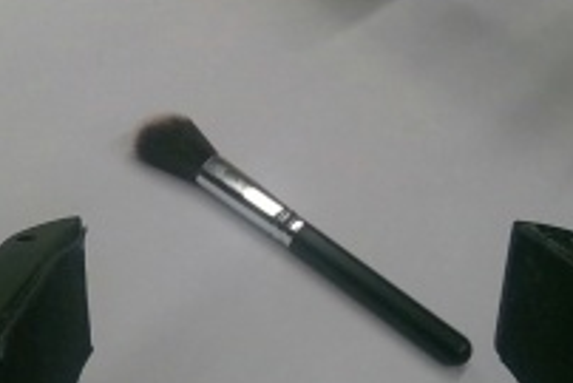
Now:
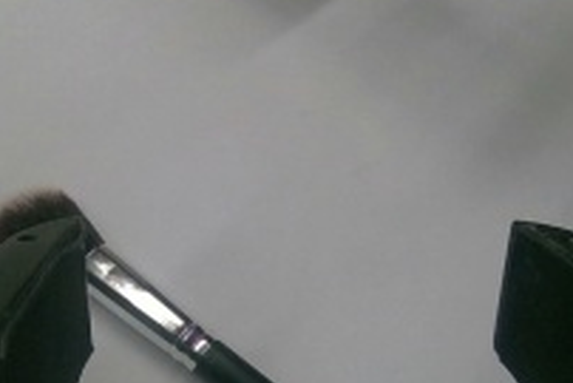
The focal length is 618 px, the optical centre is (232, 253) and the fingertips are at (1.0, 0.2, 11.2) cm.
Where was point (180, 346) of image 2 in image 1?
[280, 226]
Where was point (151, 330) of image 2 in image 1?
[257, 215]
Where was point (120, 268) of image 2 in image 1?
[232, 170]
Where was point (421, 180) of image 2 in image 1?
[455, 141]
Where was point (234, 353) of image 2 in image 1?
[321, 232]
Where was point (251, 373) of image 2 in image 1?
[334, 246]
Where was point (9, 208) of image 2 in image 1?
[151, 124]
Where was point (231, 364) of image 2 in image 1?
[319, 240]
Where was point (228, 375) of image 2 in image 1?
[316, 248]
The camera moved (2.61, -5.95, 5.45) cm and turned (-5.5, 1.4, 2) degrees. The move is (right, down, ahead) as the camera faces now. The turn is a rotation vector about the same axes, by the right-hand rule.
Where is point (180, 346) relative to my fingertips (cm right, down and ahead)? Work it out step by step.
In image 1: (280, 226)
Lens distortion: small
Corrected for the turn = (280, 226) rotated by (5.5, -1.4, -2) degrees = (263, 165)
Parallax in y = 165 - 346 = -181 px
Pixels from centre = 165 - 253 = -88 px
Depth = (focal length * move down - pixels from centre * move ahead) / parallax = (618 * (-5.95) - (-88) * 5.45) / (-181) = (-3677.1 - (-479.6)) / (-181) = -3197.5 / (-181) = 17.7 cm
Right of the camera = (x - centre x) * depth / focal length = (180 - 232) * 17.7 / 618 = -1.5 cm
Down from the camera = (y - centre y) * depth / focal length = (346 - 253) * 17.7 / 618 = 2.7 cm
Offset = (right, down, depth) - fingertips = (-1.5, 2.7, 17.7) - (1.0, 0.2, 11.2) = (-2.5, 2.5, 6.5) cm
Between the fingers? no
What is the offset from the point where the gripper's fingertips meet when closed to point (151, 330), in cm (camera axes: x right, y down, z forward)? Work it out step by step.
In image 1: (257, 215)
Lens distortion: small
Corrected for the turn = (257, 215) rotated by (5.5, -1.4, -2) degrees = (240, 154)
Parallax in y = 154 - 330 = -176 px
Pixels from centre = 154 - 253 = -99 px
Depth = (focal length * move down - pixels from centre * move ahead) / parallax = (618 * (-5.95) - (-99) * 5.45) / (-176) = (-3677.1 - (-539.55)) / (-176) = -3137.55 / (-176) = 17.8 cm
Right of the camera = (x - centre x) * depth / focal length = (151 - 232) * 17.8 / 618 = -2.3 cm
Down from the camera = (y - centre y) * depth / focal length = (330 - 253) * 17.8 / 618 = 2.2 cm
Offset = (right, down, depth) - fingertips = (-2.3, 2.2, 17.8) - (1.0, 0.2, 11.2) = (-3.3, 2.0, 6.6) cm
Between the fingers? no
